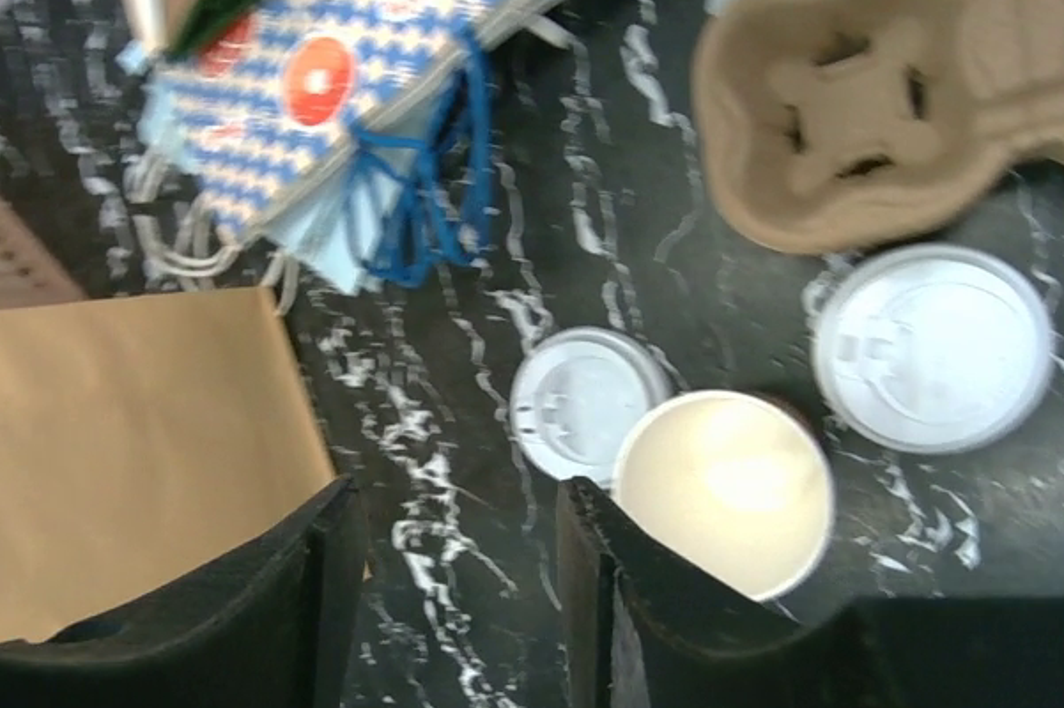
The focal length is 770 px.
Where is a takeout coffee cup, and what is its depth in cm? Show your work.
Position in the image: (723, 466)
Endpoints: (640, 422), (827, 541)
Apparent size = sqrt((827 - 640)^2 + (541 - 422)^2) = 222 px
Actual size: about 8.5 cm
Distance from the camera = focal length * actual size / apparent size = 770 * 8.5 / 222 = 29.5 cm
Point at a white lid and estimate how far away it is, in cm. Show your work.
Position in the image: (935, 328)
Endpoints: (933, 245), (933, 452)
Apparent size = 452 - 245 = 207 px
Actual size: about 8.6 cm
Distance from the camera = focal length * actual size / apparent size = 770 * 8.6 / 207 = 32.0 cm
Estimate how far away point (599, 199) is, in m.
0.41
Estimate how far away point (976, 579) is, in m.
0.35
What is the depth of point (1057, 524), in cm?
33.4
